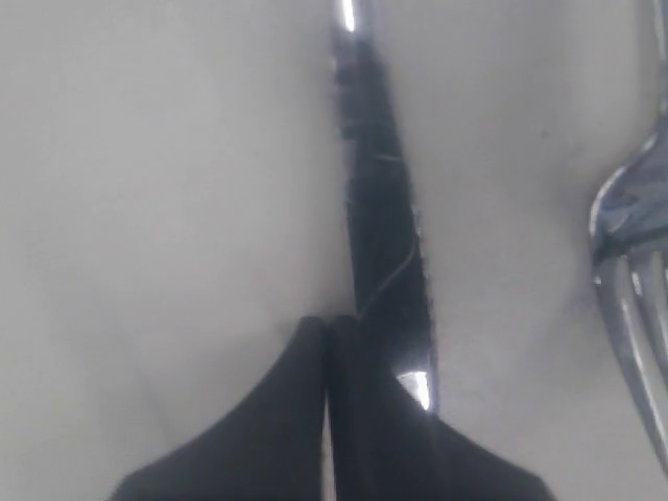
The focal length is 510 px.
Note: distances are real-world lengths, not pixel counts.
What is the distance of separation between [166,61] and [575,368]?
0.113 meters

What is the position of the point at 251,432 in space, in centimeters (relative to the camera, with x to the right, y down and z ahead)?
(-1.1, 2.7, 6.8)

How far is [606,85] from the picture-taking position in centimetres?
10.1

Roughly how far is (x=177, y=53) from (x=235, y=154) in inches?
0.93

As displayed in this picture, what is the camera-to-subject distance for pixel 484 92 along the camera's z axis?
10.4 centimetres

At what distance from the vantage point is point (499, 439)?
0.124 metres

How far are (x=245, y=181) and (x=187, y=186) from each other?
1.4cm

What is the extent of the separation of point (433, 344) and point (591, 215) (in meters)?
0.044

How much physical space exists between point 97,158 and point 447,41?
7.9 cm

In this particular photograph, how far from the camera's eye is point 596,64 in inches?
3.95

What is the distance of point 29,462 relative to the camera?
0.460ft

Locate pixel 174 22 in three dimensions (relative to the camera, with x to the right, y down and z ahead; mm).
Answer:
(-32, -42, 107)

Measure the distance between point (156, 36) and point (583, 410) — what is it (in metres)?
0.126

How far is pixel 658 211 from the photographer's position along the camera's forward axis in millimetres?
106

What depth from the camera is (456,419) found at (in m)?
0.123

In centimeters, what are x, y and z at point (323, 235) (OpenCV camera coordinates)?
(-0.2, 0.2, 11.5)

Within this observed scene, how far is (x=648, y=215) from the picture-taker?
0.106 metres

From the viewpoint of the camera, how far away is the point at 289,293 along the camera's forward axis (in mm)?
120
